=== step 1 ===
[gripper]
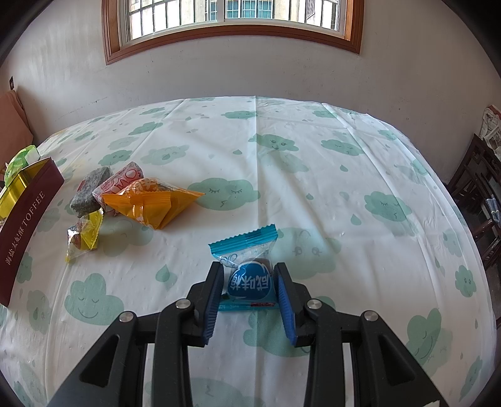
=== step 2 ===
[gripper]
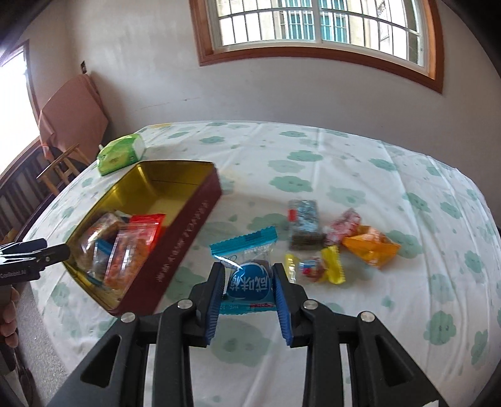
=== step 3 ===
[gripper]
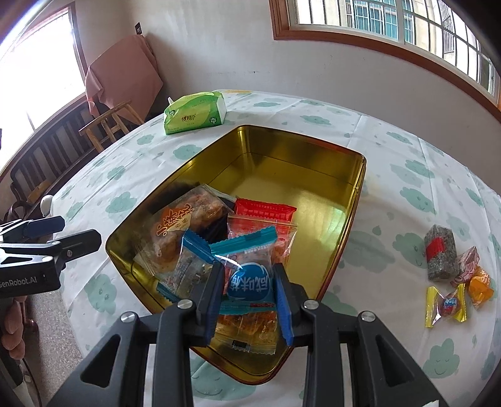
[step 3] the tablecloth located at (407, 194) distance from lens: 20.0 centimetres.
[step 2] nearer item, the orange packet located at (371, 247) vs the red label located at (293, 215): The orange packet.
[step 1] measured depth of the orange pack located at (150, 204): 13.6 centimetres.
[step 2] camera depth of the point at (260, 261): 11.1 centimetres.
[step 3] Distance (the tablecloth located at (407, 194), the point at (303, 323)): 25.3 centimetres.
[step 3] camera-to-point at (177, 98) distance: 177.0 centimetres.
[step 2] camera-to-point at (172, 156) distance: 42.0 centimetres.
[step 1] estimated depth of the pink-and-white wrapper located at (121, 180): 14.8 centimetres.
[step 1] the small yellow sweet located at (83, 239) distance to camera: 11.9 centimetres.
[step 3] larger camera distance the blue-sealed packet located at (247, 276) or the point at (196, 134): The point at (196, 134).
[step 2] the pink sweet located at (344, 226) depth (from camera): 18.9 centimetres.
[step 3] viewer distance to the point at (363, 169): 16.5 centimetres.
